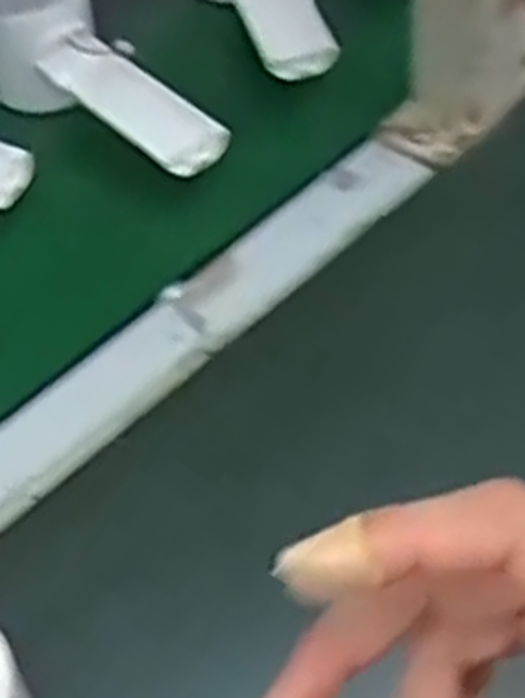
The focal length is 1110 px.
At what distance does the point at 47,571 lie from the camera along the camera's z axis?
53.1 cm

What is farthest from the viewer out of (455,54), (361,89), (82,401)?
(361,89)

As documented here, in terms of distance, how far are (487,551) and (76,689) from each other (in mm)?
379

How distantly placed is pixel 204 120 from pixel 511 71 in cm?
14.6

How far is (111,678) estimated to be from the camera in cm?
54.3

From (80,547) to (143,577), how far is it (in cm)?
3.5

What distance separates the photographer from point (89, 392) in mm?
466

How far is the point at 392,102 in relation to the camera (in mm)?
585

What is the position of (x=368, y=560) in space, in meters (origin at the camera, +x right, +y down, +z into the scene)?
(0.020, 0.040, 0.207)

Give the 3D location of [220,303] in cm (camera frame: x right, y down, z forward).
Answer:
(-1.8, -1.8, 47.7)

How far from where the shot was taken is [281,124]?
0.582 metres

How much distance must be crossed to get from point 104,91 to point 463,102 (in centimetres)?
16.8

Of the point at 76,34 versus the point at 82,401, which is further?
the point at 76,34

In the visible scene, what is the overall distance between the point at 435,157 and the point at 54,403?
20.7 cm

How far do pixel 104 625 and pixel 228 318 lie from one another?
17.7 cm

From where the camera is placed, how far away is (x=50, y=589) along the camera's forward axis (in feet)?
1.748

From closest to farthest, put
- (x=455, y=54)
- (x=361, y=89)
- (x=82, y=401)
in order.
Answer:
(x=82, y=401)
(x=455, y=54)
(x=361, y=89)

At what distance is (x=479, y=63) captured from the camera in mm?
520

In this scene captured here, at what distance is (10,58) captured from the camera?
55.5 centimetres

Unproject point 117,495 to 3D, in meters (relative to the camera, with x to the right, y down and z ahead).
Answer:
(-0.071, 0.072, 0.535)

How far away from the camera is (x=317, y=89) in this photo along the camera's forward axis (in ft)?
1.900
